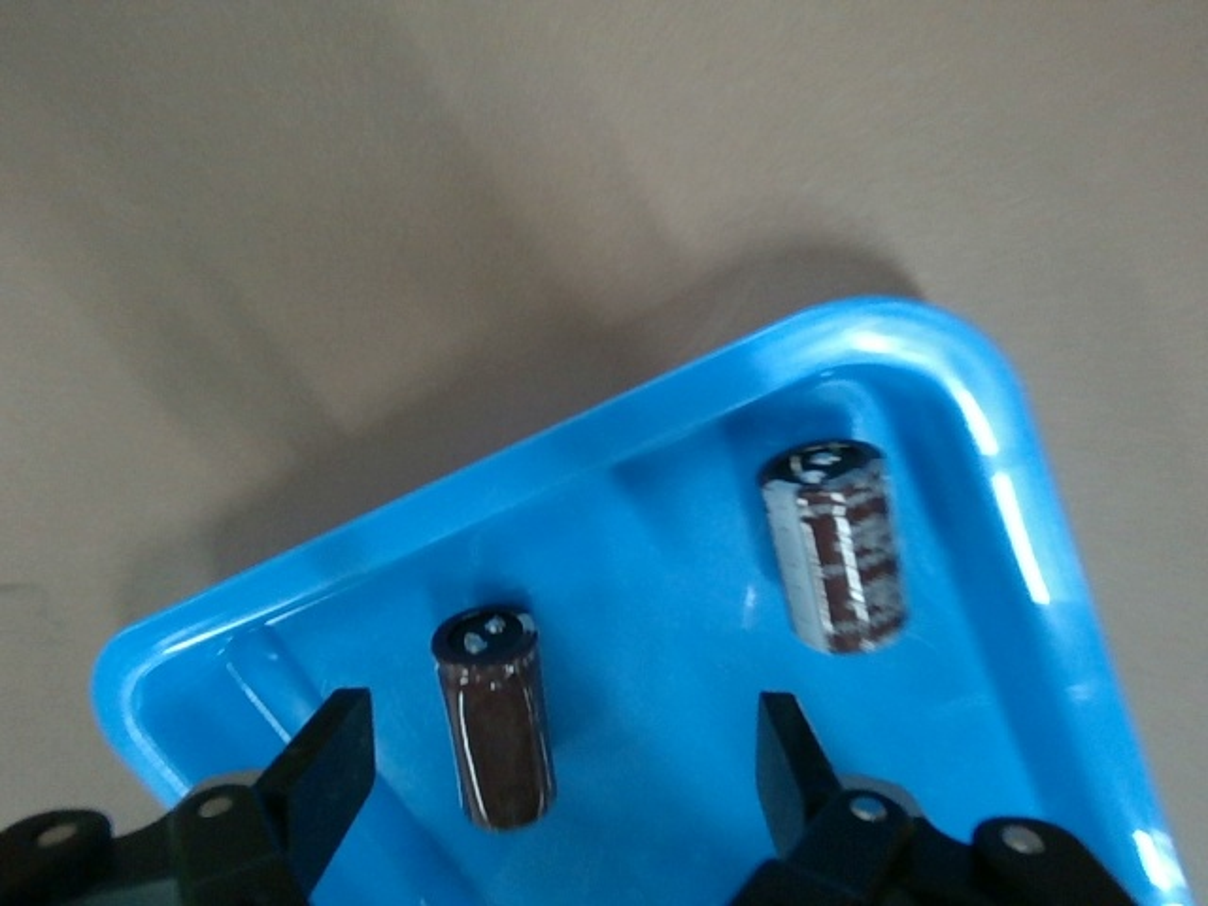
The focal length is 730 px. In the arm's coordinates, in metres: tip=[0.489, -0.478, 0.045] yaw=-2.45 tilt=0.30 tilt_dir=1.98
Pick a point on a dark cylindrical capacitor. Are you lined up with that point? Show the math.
Dark cylindrical capacitor: pixel (487, 669)
Going straight down, the gripper lands at: (588, 613)
Error right in the picture ≈ -0.024 m
Error up in the picture ≈ -0.002 m
Picture right, in the arm's axes = (cos(yaw), sin(yaw)) = (cos(-2.45), sin(-2.45)) = (-0.770, -0.638)
Picture up, in the arm's axes = (-sin(yaw), cos(yaw)) = (0.638, -0.770)
Move = error right * picture right + error up * picture up = -0.024 * (-0.770, -0.638) + (-0.002) * (0.638, -0.770) = (0.017, 0.017) m
Goal = tip + move = (0.489, -0.478) + (0.017, 0.017) = (0.506, -0.461) m
Length of the move = sqrt(0.017^2 + 0.017^2) = 0.024 m
Lined up (within 0.02 m)? 0.024 >= 0.02, so no
